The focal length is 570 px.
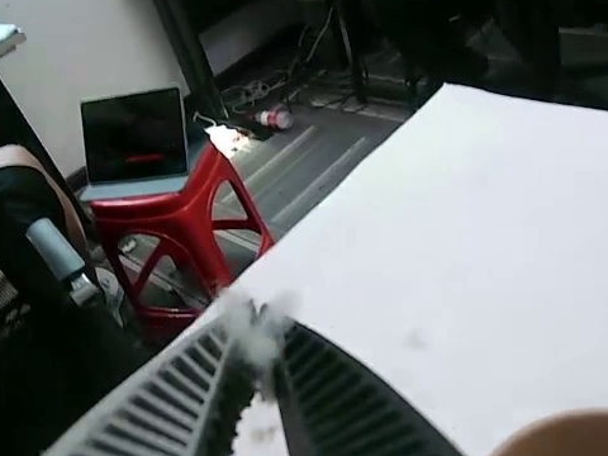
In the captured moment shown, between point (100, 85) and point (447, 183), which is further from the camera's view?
point (100, 85)

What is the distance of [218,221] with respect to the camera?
1627 mm

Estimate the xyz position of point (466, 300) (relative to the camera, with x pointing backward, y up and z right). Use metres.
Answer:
(-0.414, -0.052, 0.116)

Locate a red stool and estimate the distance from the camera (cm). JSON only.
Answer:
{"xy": [170, 226], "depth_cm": 124.9}

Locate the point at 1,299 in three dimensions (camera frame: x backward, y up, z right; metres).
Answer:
(-0.587, -0.073, -0.311)

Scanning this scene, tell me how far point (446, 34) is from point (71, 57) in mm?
1300

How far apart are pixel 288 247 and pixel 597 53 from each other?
1.946 metres

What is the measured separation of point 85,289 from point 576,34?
211.1 centimetres

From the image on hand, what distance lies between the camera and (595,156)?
489 mm

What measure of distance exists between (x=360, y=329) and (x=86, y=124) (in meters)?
1.086

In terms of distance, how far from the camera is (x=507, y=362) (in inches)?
14.58

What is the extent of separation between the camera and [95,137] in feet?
4.290

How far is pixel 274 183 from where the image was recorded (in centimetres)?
197.4

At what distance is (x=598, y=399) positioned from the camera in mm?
338

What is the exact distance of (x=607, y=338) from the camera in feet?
1.195

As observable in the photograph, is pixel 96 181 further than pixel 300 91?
No

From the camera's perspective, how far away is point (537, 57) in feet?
5.738

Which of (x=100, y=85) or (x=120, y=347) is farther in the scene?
(x=100, y=85)
